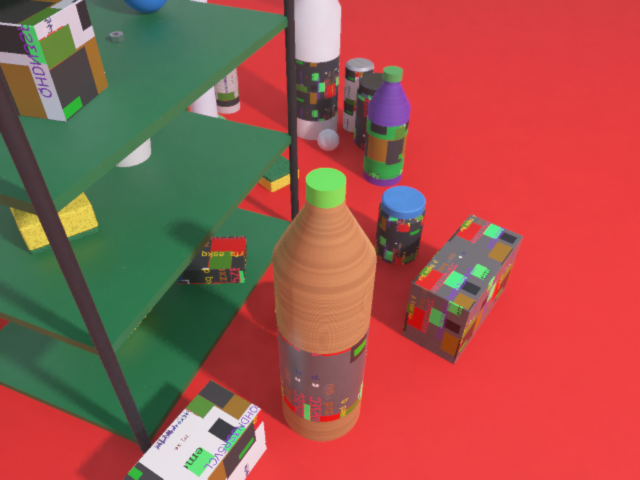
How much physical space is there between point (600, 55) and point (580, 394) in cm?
104.9

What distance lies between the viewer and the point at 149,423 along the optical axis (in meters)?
0.577

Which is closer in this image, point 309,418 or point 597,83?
point 309,418

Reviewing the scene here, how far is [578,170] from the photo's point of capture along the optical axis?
96.2 centimetres

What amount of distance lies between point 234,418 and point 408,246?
1.159ft

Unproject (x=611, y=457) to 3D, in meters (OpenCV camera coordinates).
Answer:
(0.307, 0.229, 0.564)

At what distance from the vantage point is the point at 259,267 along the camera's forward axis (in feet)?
2.480

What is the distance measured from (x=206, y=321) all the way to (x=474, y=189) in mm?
508

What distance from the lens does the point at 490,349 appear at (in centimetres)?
66.6

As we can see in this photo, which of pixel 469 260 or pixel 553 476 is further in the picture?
pixel 469 260

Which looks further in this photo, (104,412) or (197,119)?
(197,119)

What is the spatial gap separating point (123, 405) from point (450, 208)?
0.585 meters

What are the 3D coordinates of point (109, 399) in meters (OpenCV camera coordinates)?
(-0.235, 0.178, 0.598)

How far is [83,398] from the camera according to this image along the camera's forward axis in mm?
599

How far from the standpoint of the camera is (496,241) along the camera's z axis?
0.669 metres

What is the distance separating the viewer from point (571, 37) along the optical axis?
1.432m

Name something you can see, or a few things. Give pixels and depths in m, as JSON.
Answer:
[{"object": "bottle", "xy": [386, 130], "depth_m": 0.848}, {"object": "ball", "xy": [328, 140], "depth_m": 0.975}]

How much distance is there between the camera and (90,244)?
0.557 metres
